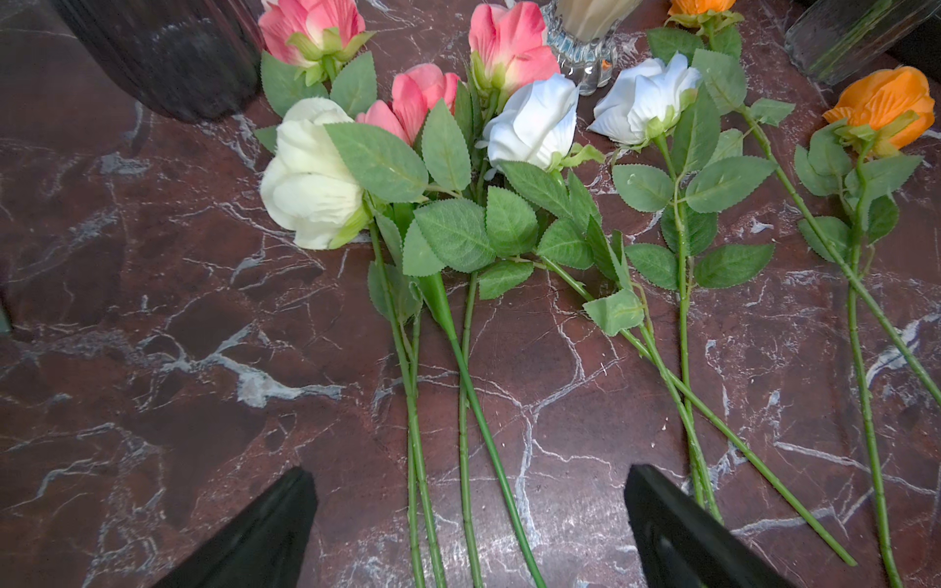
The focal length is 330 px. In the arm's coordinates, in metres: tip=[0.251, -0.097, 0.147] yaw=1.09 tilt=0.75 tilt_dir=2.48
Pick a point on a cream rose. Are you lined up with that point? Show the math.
Cream rose: at (310, 173)
Spot straight below the gripper: (436, 427)
Error right in the image ≈ -0.079 m
Error up in the image ≈ 0.135 m
Image right, in the arm's axes = (cos(yaw), sin(yaw)) = (cos(1.09), sin(1.09)) = (0.462, 0.887)
Image up, in the arm's axes = (-sin(yaw), cos(yaw)) = (-0.887, 0.462)
Move = error right × image right + error up × image up = -0.079 × (0.462, 0.887) + 0.135 × (-0.887, 0.462) = (-0.156, -0.008) m
New position = tip + move = (0.251, -0.097) + (-0.156, -0.008) = (0.095, -0.105) m
Distance to move = √((-0.156)² + (-0.008)²) = 0.156 m
Lined up (within 0.02 m)? 0.156 ≥ 0.02, so no
